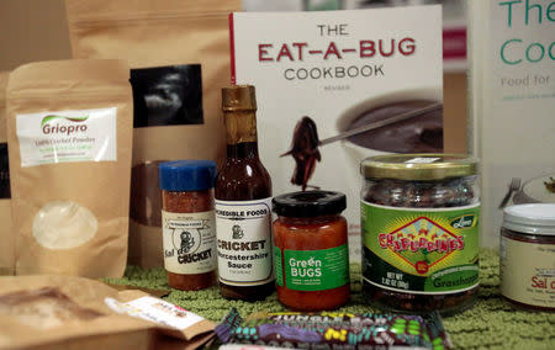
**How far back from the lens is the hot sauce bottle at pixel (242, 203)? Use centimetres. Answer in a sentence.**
That's 62.0 cm.

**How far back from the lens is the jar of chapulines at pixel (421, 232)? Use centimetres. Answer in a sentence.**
That's 57.5 cm.

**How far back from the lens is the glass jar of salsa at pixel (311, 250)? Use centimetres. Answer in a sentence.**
That's 59.0 cm.

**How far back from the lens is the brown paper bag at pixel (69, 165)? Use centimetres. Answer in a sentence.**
That's 69.3 cm.

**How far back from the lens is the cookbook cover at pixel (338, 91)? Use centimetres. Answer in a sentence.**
That's 69.8 cm.

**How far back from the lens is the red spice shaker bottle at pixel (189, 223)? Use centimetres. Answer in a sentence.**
That's 65.5 cm.

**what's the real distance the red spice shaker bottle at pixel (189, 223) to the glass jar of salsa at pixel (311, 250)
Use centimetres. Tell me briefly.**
Approximately 11.8 cm.

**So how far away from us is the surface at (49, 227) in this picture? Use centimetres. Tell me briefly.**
Around 69.1 cm.

